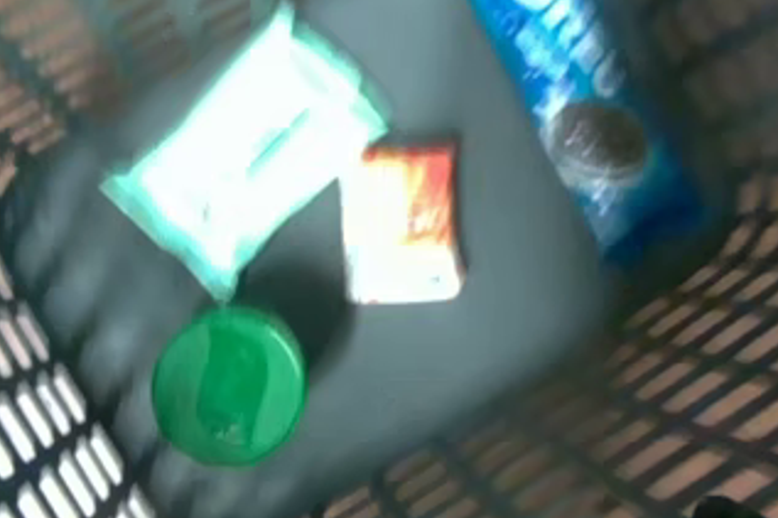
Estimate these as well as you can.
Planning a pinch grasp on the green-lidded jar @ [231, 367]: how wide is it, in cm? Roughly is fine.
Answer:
6 centimeters
